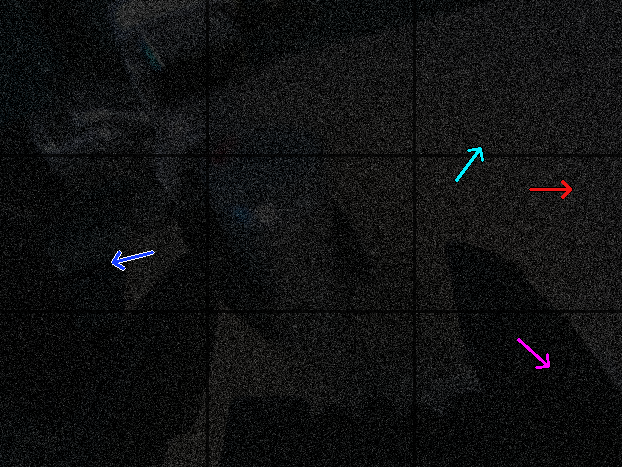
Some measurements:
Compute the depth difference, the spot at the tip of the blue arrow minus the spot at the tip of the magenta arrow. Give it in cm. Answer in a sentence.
Seen from the camera, the spot at the tip of the blue arrow lies further off than the spot at the tip of the magenta arrow by about 118.7 centimetres.
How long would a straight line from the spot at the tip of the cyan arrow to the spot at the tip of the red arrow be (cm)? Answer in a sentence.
The spot at the tip of the red arrow lies at a distance from the spot at the tip of the cyan arrow of about 10.3 centimetres.
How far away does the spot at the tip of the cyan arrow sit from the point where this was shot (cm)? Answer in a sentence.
Seen from the camera, the spot at the tip of the cyan arrow lies at a depth of 42.9 centimetres.
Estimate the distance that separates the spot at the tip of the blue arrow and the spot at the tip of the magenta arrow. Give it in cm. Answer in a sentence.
The 3D distance between the spot at the tip of the blue arrow and the spot at the tip of the magenta arrow comes to 137.2 centimetres.
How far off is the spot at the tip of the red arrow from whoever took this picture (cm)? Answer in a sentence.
Judging by eye, the spot at the tip of the red arrow is 36.3 centimetres from the camera.
